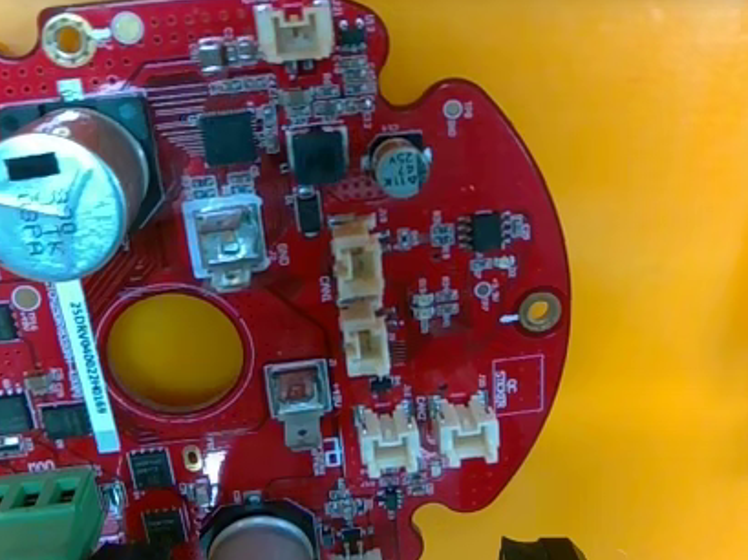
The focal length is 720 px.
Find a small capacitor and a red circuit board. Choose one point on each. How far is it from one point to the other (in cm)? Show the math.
Small capacitor: pixel (63, 194), depth ≈ 7.2 cm
Red circuit board: pixel (465, 328), depth ≈ 9.9 cm
Gap across the image ≈ 4.8 cm
Depth gap = 9.9 − 7.2 = 2.7 cm
Total distance = √(gap across the image² + depth gap²) = √(4.8² + 2.7²) = 5.5 cm
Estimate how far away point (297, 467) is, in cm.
10.5
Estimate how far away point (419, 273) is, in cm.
9.6
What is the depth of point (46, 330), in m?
0.095
